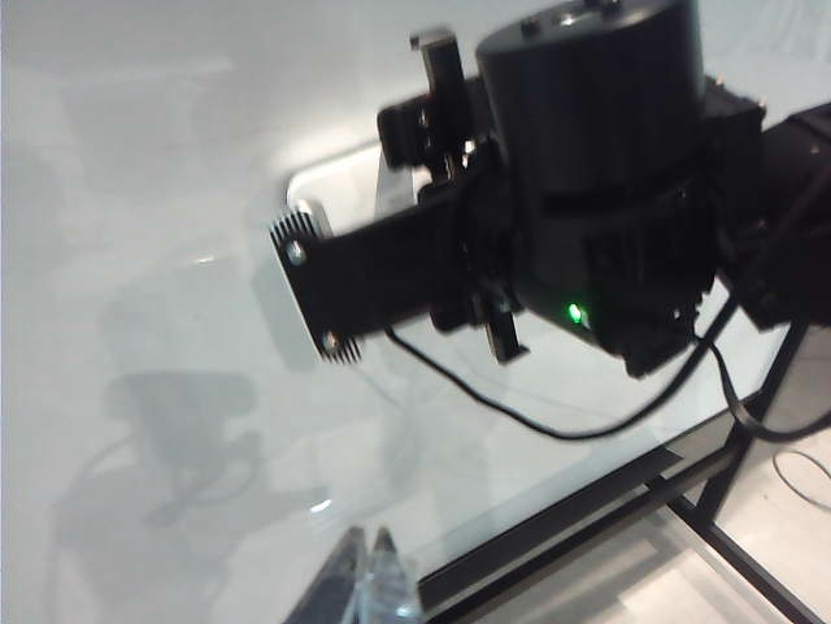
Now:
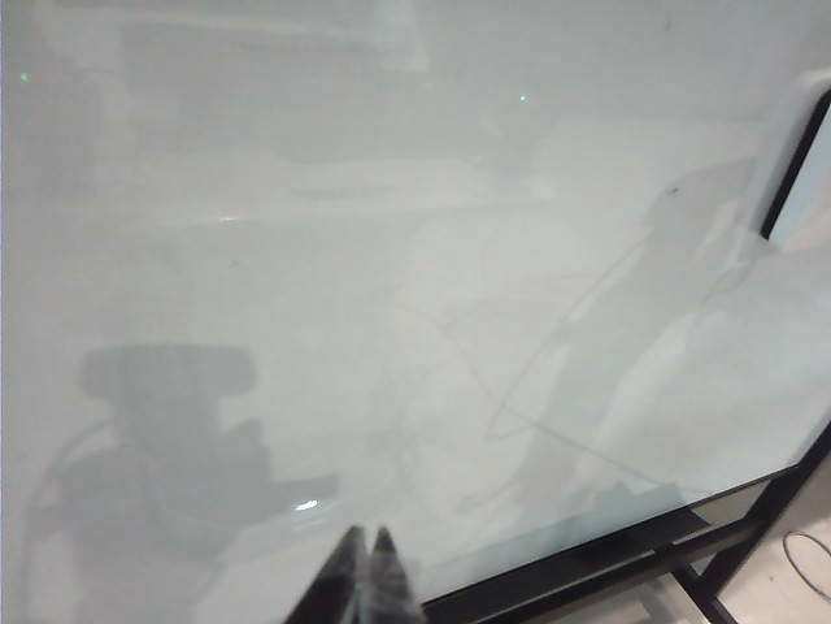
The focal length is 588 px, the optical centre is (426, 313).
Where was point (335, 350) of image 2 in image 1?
[308, 367]
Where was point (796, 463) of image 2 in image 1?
[759, 389]
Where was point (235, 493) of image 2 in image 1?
[246, 501]
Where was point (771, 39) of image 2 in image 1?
hidden
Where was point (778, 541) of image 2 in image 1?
[768, 461]
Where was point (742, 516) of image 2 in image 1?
[722, 445]
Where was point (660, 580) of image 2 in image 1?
[658, 514]
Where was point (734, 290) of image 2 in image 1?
hidden
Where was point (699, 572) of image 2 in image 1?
[693, 501]
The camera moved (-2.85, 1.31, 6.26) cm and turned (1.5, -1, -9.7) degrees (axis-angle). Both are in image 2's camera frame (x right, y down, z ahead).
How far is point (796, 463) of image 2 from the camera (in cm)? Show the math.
Match in image 1: (759, 389)
Lens distortion: small
Corrected for the turn = (759, 389) rotated by (-1.5, 1, 9.7) degrees = (755, 462)
Shift in x = 755 - 796 = -41 px
Pixels from centre = 755 - 426 = 329 px
Depth = (focal length · move right - pixels from centre · move ahead) / shift = (588 · (-2.85) - 329 · 6.26) / (-41) = (-1675.8 - 2059.54) / (-41) = -3735.34 / (-41) = 91.1 cm
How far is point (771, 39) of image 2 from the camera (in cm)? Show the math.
Match in image 1: hidden, so can't triangulate
Estimated depth ≈ 36.9 cm
